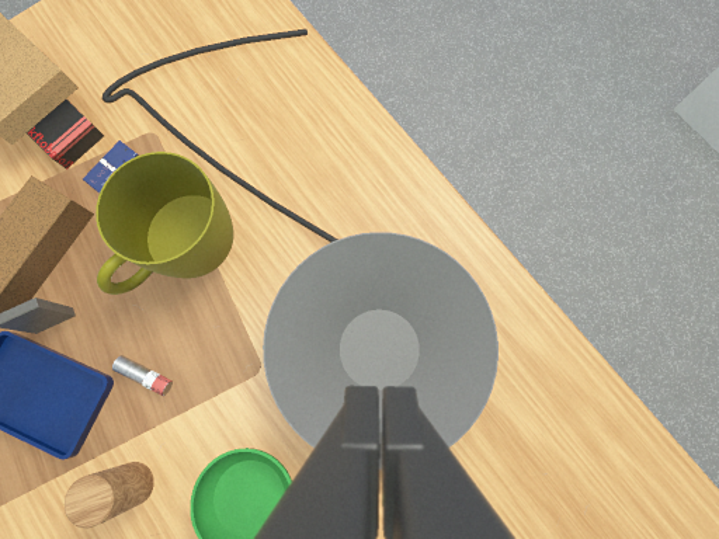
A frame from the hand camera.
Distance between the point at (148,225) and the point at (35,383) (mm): 165
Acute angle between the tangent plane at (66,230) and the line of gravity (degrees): 0
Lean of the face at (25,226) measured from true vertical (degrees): 90
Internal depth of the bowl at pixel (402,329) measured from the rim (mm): 48
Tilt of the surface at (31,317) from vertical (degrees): 1
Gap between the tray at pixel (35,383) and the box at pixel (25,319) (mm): 6
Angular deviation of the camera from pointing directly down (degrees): 13
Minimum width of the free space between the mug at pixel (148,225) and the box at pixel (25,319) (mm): 49
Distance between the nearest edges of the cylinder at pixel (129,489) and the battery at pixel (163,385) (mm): 56
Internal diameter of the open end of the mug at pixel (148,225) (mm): 88
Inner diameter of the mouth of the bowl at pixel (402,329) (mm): 177
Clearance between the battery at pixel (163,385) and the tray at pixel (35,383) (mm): 7
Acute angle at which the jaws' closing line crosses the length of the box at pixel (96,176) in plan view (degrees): 53
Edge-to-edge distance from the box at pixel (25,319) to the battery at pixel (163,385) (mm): 60
